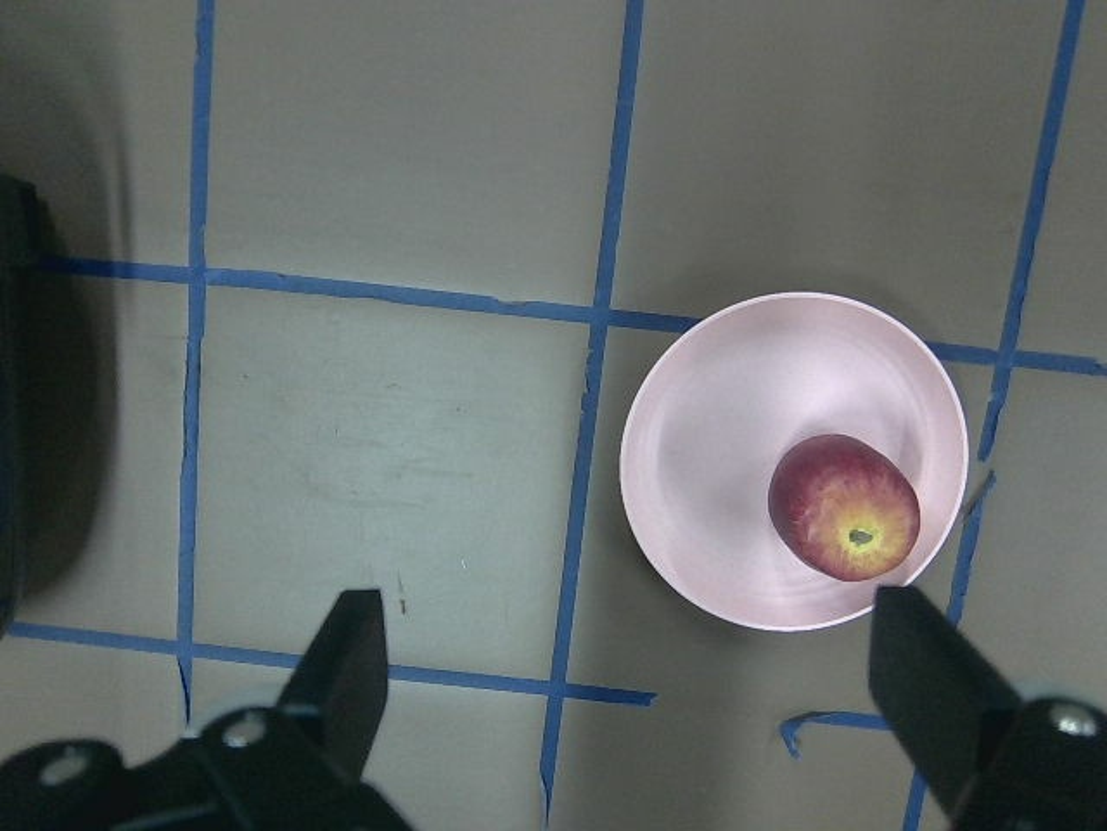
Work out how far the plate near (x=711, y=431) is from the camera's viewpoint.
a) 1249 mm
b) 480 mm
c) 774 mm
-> b)
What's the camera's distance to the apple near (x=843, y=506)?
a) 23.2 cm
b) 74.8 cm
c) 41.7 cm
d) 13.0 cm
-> c)
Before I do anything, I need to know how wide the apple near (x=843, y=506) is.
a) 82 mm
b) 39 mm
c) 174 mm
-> a)
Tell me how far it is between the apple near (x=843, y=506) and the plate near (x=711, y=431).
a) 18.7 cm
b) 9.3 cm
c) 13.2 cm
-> b)
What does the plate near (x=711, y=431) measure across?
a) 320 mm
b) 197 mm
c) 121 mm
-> b)
